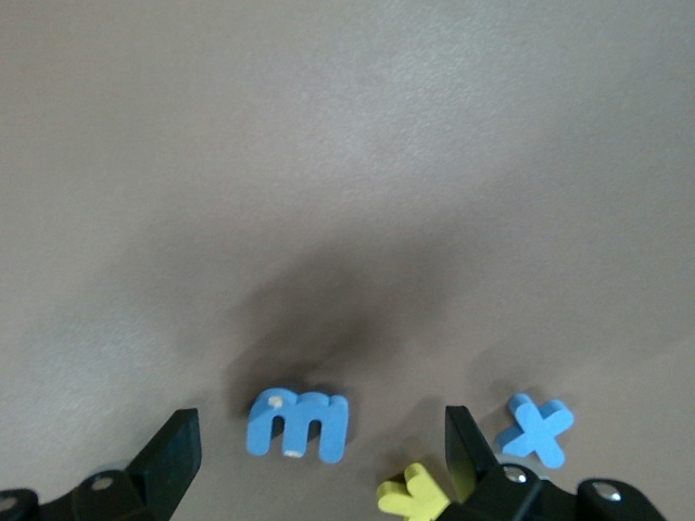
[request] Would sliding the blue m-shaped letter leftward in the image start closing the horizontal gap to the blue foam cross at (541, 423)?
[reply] No
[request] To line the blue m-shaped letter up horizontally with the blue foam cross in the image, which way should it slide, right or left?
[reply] Right
